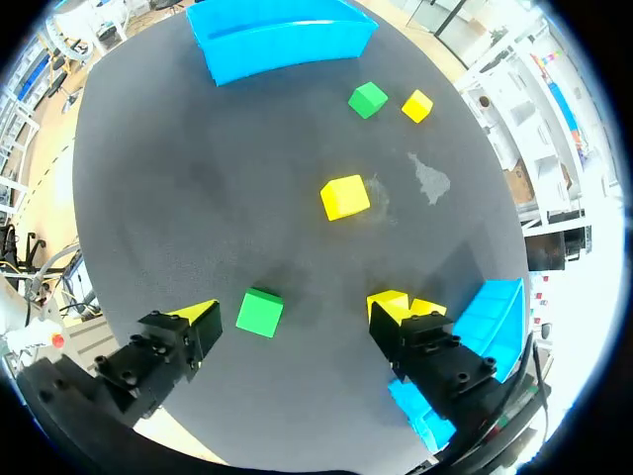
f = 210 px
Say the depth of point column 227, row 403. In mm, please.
156
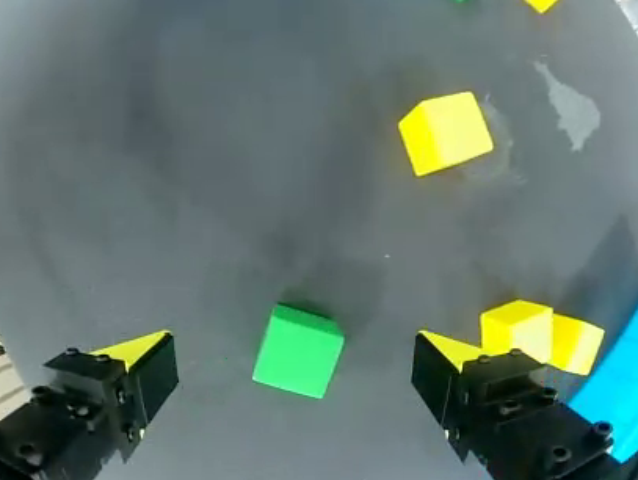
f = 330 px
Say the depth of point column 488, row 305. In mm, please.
159
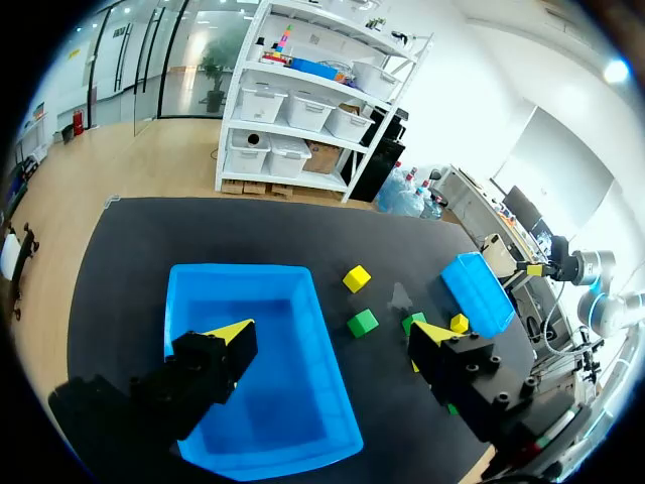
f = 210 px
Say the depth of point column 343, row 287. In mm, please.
357
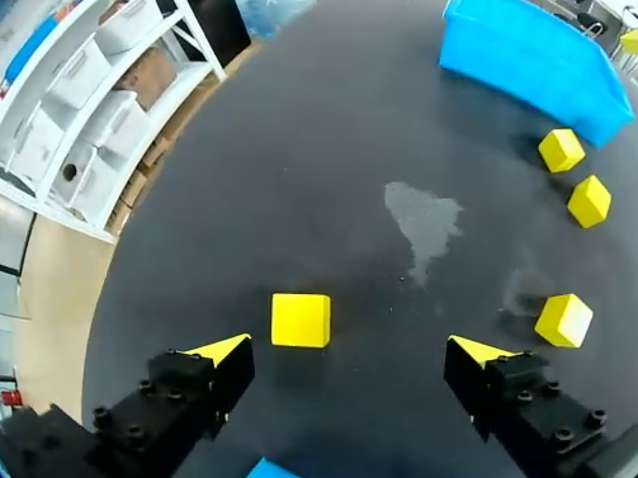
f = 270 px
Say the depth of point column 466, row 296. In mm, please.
160
